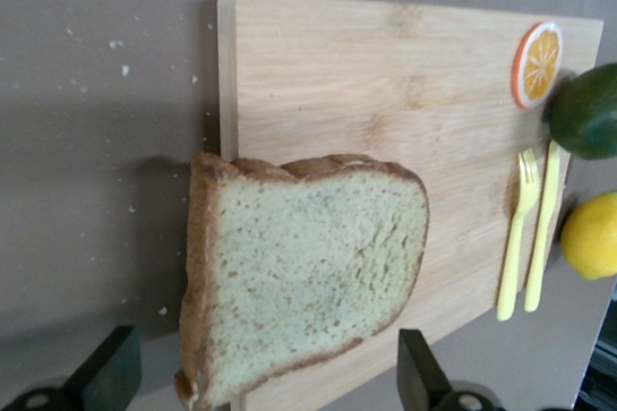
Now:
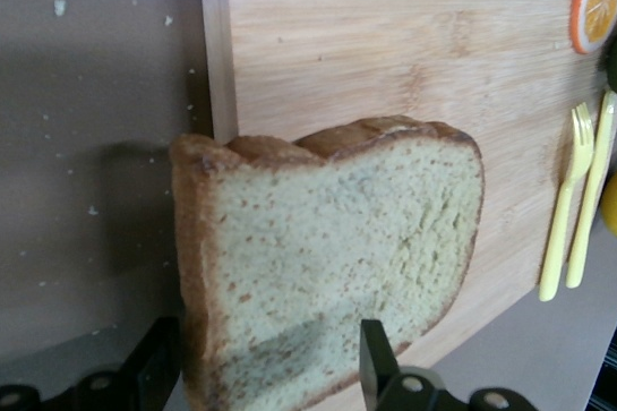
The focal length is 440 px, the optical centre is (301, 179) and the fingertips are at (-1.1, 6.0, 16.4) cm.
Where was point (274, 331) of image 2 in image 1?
[252, 305]
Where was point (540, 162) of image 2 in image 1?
[491, 196]
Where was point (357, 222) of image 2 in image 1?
[321, 229]
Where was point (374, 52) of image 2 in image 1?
[342, 105]
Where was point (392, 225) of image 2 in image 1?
[349, 237]
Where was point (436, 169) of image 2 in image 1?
[386, 197]
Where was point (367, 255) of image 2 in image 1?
[328, 257]
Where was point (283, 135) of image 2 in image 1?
[271, 161]
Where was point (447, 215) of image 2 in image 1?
[396, 236]
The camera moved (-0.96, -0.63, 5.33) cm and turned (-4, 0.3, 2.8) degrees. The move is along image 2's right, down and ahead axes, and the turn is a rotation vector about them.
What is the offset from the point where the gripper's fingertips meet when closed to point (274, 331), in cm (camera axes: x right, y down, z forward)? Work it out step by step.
Same point in image 1: (252, 305)
Lens distortion: small
Corrected for the turn = (252, 305) rotated by (4, -0.3, -2.8) degrees = (256, 275)
Shift in y = 275 - 331 = -56 px
Pixels from centre = 275 - 179 = 96 px
Depth = (focal length × move down - pixels from centre × move ahead) / shift = (440 × (-0.63) - 96 × 5.33) / (-56) = (-277.2 - 511.68) / (-56) = -788.88 / (-56) = 14.1 cm
Right of the camera = (x - centre x) × depth / focal length = (274 - 301) × 14.1 / 440 = -0.9 cm
Down from the camera = (y - centre y) × depth / focal length = (331 - 179) × 14.1 / 440 = 4.9 cm
Offset = (right, down, depth) - fingertips = (-0.9, 4.9, 14.1) - (-1.1, 6.0, 16.4) = (0.2, -1.1, -2.3) cm
Would closing now pinch that exact spot? maybe
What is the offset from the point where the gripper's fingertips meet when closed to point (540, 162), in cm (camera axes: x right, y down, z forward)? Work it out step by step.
Same point in image 1: (491, 196)
Lens distortion: small
Corrected for the turn = (491, 196) rotated by (4, -0.3, -2.8) degrees = (488, 156)
Shift in x = 488 - 540 = -52 px
Pixels from centre = 488 - 301 = 187 px
Depth = (focal length × move right - pixels from centre × move ahead) / shift = (440 × (-0.96) - 187 × 5.33) / (-52) = (-422.4 - 996.71) / (-52) = -1419.11 / (-52) = 27.3 cm
Right of the camera ≈ 15.0 cm
Down from the camera ≈ -1.1 cm
Offset = (right, down, depth) - fingertips = (15.0, -1.1, 27.3) - (-1.1, 6.0, 16.4) = (16.1, -7.1, 10.9) cm
Would closing now pinch that exact spot? no
